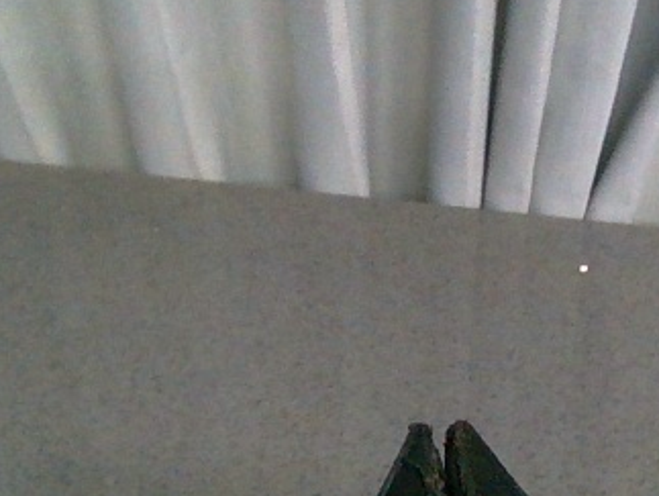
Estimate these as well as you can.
distance from camera to pixel x=15, y=405? (in centimeters)
Answer: 44.5 cm
Where along the depth axis is pixel x=254, y=441, counting from the camera? (in centimeters)
Answer: 41.4 cm
Is it pixel x=103, y=127 or pixel x=439, y=315 that's farther from the camera?
Answer: Pixel x=103, y=127
Is it the case that pixel x=133, y=182 lies farther from the camera than pixel x=596, y=301?
Answer: Yes
pixel x=249, y=331 further than 100 cm from cam
Answer: No
